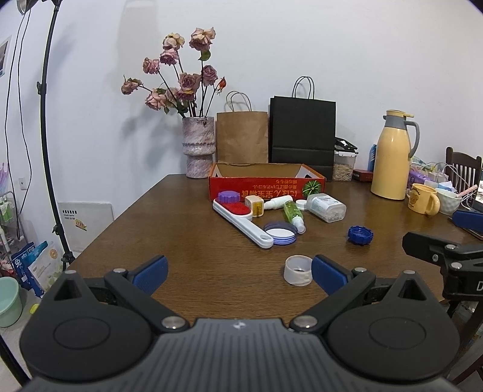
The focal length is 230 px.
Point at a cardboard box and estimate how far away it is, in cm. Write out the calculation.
Pixel: (267, 181)
Edge pixels: (209, 181), (325, 181)
Apparent size = 325 − 209 = 116 px
Actual size ≈ 32.2 cm
Distance = focal length × actual size ÷ apparent size = 230 × 32.2 ÷ 116 = 63.8 cm
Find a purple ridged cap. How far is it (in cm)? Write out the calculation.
Pixel: (227, 196)
Edge pixels: (217, 196), (239, 196)
Apparent size = 239 − 217 = 22 px
Actual size ≈ 5.2 cm
Distance = focal length × actual size ÷ apparent size = 230 × 5.2 ÷ 22 = 54.4 cm
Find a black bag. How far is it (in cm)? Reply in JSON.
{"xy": [302, 125], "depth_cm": 79.1}
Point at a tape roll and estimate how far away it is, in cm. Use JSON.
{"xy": [297, 273], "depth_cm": 28.6}
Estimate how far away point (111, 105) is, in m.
0.85
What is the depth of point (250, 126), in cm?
83.7
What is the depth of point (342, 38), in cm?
74.1
